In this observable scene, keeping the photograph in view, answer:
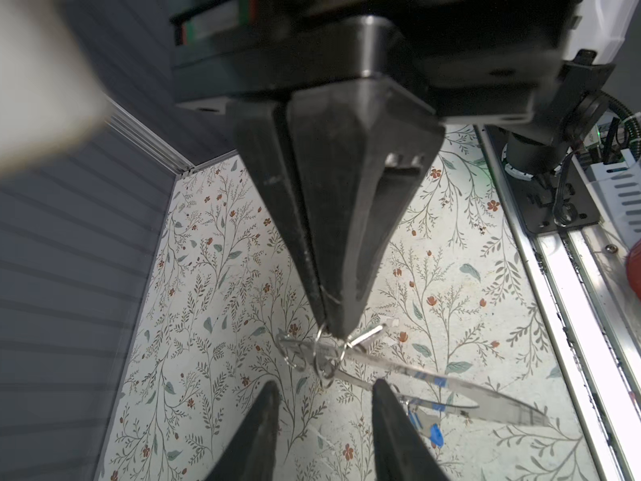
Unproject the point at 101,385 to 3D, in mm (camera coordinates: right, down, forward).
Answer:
(-437, 271, 544)

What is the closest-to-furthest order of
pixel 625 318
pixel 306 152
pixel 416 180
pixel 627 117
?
1. pixel 306 152
2. pixel 416 180
3. pixel 625 318
4. pixel 627 117

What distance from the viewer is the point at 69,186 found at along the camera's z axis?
1.816ft

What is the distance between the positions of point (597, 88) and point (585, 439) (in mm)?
296

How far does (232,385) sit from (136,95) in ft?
2.06

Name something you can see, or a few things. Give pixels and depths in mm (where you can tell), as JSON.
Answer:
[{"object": "blue-tagged key", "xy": [435, 433], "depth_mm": 292}, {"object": "keyring", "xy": [324, 362]}]

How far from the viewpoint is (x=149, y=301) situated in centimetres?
60.1

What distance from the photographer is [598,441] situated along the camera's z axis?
242mm

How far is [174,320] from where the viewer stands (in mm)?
542

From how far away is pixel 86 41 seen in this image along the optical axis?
20.63 inches

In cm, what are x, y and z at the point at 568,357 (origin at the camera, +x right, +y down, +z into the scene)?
(25.3, 11.1, 27.1)

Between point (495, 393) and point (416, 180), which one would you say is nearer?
point (416, 180)

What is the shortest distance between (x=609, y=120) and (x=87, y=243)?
2.916ft

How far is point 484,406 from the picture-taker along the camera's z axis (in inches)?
11.21

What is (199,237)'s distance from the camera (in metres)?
0.61

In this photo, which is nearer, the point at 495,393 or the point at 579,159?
the point at 495,393

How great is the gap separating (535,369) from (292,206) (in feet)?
1.10

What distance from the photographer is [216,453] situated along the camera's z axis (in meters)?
0.40
